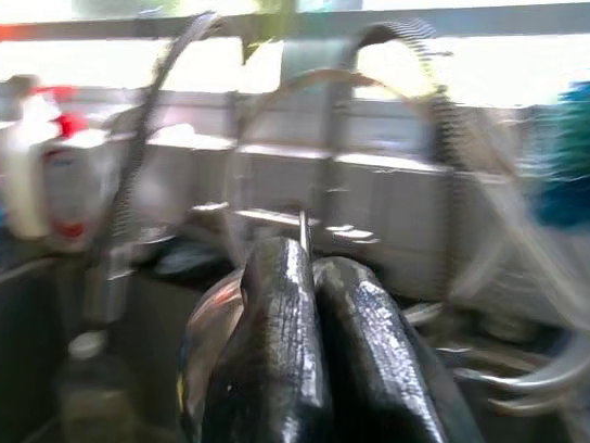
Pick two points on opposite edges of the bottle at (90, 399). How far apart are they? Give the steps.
Actual size ≈ 7.5 cm
Opposite edges: (61, 405), (127, 392)
Size in the image = √((127 - 61)² + (405 - 392)²) = 67 px
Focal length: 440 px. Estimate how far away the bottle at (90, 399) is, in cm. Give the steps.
Depth = focal length × actual size / size in the image = 440 × 7.5 / 67 = 49.3 cm
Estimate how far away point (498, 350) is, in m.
0.358
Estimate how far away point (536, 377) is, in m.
0.258
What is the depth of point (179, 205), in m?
0.499
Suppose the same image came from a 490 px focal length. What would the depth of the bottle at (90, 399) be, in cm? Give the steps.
Depth = focal length × actual size / size in the image = 490 × 7.5 / 67 = 54.9 cm
